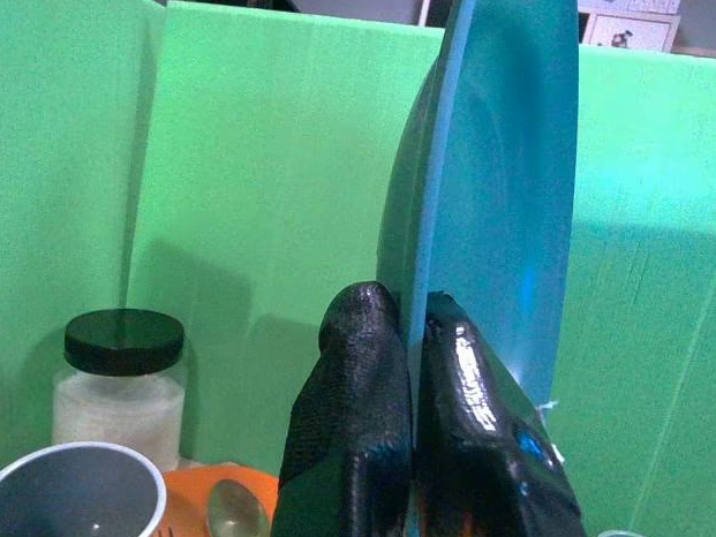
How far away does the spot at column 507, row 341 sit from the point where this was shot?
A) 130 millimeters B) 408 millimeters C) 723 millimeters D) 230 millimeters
D)
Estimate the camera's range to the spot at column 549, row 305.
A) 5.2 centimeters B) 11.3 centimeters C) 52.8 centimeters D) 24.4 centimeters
D)
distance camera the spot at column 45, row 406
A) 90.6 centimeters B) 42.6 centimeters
B)
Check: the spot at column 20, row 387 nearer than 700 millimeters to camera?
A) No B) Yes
B)
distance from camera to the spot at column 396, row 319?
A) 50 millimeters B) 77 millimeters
B)
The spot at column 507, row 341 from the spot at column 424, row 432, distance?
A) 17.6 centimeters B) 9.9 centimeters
A)
